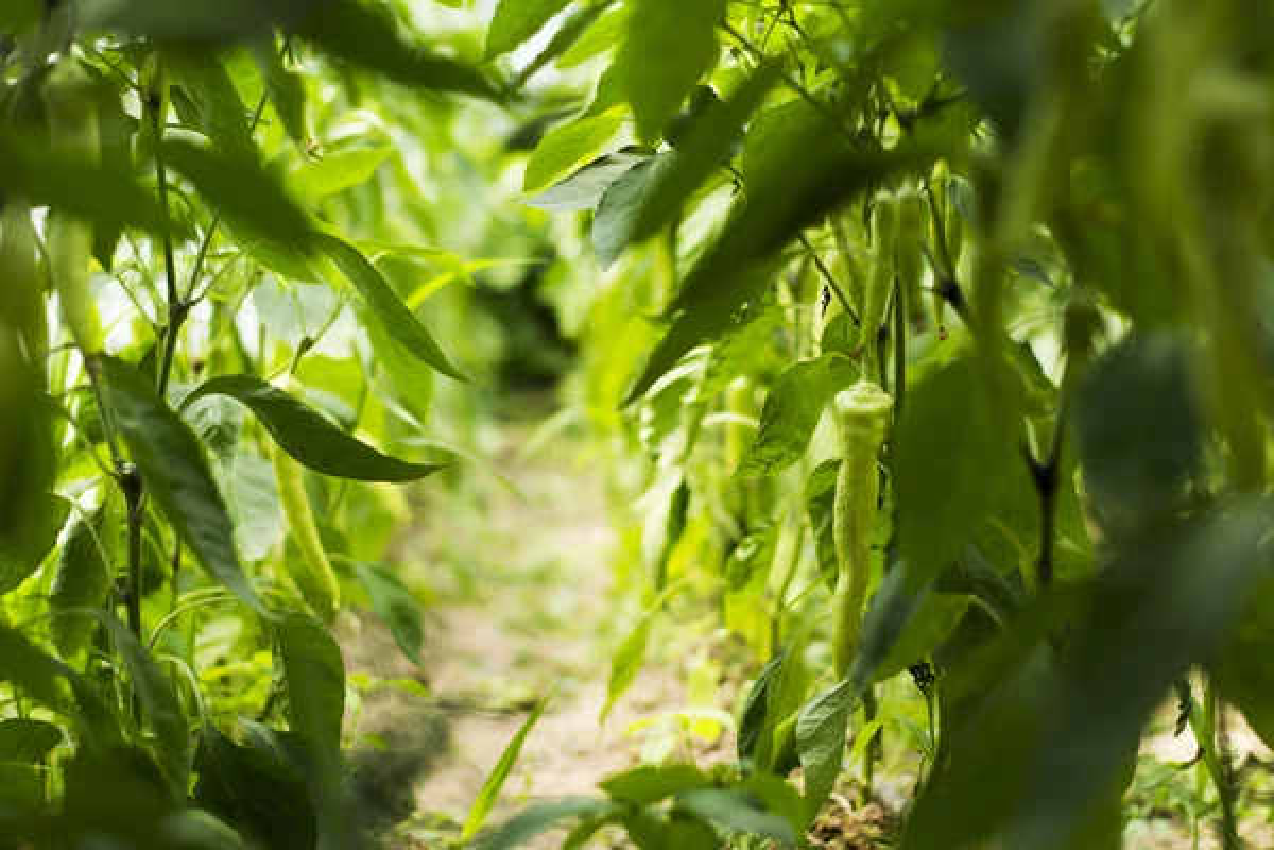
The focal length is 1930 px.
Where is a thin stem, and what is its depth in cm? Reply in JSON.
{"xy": [824, 273], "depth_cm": 106.6}
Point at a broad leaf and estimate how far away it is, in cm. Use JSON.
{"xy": [308, 432], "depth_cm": 100.1}
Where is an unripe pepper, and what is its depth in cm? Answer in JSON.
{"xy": [856, 508], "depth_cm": 98.7}
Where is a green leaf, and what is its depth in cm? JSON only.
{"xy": [765, 236], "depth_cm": 73.0}
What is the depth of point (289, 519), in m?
1.285
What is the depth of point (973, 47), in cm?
73.4
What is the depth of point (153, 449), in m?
0.858
